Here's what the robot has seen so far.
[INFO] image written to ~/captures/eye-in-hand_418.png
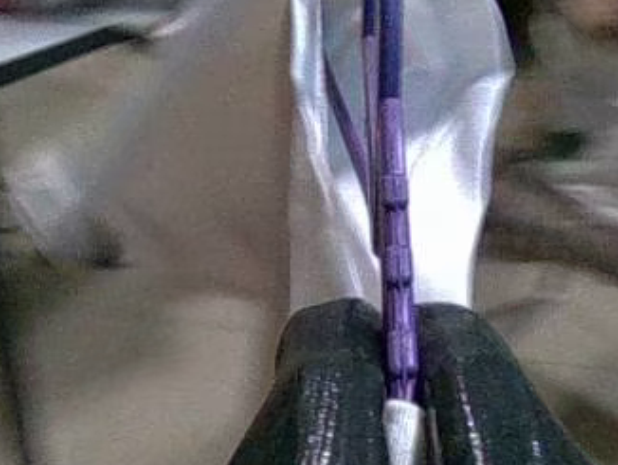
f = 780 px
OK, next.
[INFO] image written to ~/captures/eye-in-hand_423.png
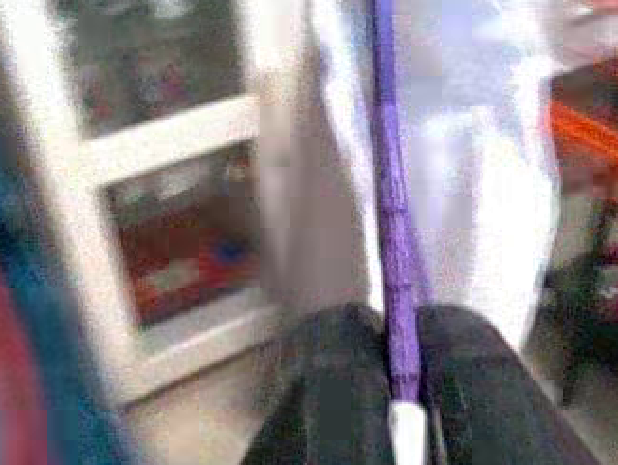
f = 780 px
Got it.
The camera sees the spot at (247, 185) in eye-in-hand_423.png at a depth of 41.5 in.
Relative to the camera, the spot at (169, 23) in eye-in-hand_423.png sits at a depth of 35.7 in.
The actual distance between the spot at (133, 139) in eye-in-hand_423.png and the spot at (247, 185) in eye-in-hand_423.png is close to 7.8 in.
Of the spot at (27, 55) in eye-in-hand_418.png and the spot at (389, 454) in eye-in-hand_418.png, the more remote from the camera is the spot at (27, 55) in eye-in-hand_418.png.
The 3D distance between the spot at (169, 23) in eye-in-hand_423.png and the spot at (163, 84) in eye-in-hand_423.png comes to 2.8 in.
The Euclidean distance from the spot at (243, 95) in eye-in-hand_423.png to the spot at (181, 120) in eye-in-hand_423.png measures 3.4 in.
